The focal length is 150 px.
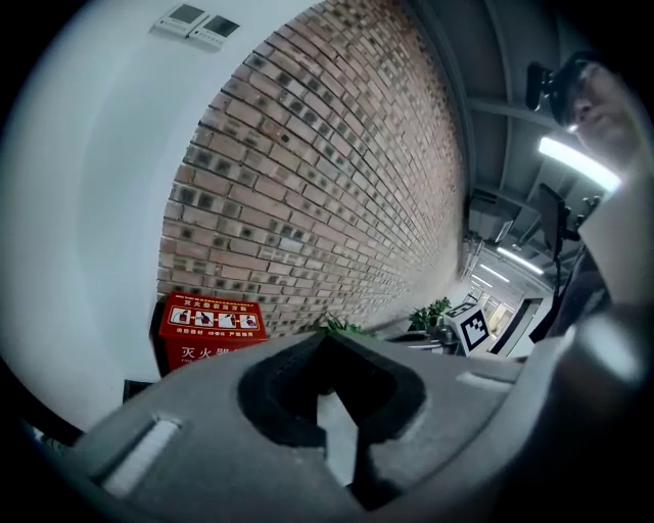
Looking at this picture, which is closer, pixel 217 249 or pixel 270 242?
pixel 217 249

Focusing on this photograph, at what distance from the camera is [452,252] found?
10.462ft

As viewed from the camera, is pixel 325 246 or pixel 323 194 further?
pixel 325 246

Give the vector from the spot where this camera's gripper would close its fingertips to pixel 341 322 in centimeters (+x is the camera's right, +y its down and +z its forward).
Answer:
(13.8, 53.4, 122.0)

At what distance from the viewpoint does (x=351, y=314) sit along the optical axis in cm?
136.1

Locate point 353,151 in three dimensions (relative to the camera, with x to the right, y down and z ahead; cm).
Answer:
(12.5, -48.4, 61.5)

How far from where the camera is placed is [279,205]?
564 mm

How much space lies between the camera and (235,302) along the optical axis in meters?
0.58

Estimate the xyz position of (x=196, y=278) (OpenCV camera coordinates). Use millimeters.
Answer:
(-502, 81, 495)

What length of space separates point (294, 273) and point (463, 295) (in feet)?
23.39

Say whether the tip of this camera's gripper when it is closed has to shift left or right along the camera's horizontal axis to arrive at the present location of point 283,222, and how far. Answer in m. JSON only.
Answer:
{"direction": "left", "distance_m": 0.179}

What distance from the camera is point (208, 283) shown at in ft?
1.75

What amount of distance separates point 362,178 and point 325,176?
222 mm

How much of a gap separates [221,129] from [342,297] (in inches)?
45.28

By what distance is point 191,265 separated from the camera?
0.46 m

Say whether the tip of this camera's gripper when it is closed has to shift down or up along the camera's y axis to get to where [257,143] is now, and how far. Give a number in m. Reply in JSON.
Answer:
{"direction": "up", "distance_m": 0.429}

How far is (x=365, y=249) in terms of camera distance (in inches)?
39.67

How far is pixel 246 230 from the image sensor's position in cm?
53.5

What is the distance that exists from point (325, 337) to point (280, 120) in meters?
0.63

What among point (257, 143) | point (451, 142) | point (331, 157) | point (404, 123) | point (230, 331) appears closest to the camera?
point (257, 143)

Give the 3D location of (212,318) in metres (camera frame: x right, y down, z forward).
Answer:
(-0.409, 0.219, 0.460)

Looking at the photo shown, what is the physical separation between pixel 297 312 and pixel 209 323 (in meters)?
0.55

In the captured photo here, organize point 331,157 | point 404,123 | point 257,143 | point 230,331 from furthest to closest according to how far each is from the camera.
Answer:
point 404,123, point 331,157, point 230,331, point 257,143

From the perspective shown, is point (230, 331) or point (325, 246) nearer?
point (230, 331)

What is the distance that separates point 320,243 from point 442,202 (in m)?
1.67

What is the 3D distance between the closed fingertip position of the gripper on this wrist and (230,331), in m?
0.54

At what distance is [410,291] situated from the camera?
2232 millimetres
